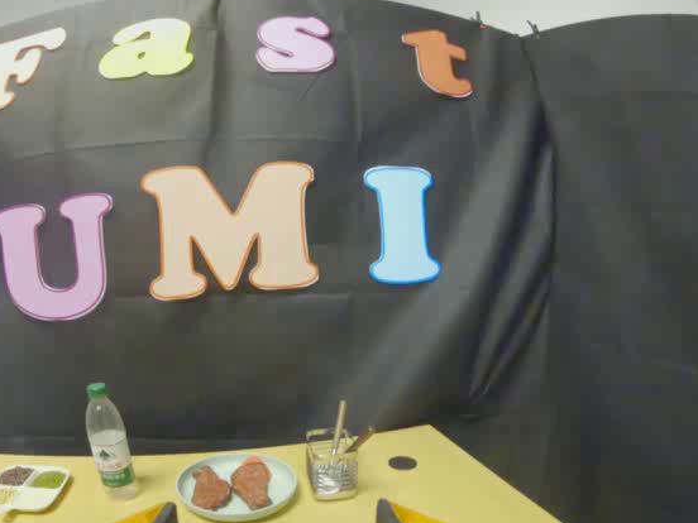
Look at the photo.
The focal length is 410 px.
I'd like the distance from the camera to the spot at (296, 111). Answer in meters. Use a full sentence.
The distance from the camera to the spot at (296, 111) comes out to 0.933 meters.
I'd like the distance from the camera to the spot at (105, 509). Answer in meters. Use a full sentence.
The distance from the camera to the spot at (105, 509) comes out to 0.466 meters.
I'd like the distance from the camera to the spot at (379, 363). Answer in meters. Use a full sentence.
The distance from the camera to the spot at (379, 363) comes out to 0.952 meters.
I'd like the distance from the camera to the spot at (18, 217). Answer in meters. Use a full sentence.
The distance from the camera to the spot at (18, 217) comes out to 0.746 meters.
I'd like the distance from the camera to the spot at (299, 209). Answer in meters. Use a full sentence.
The distance from the camera to the spot at (299, 209) comes out to 0.924 meters.
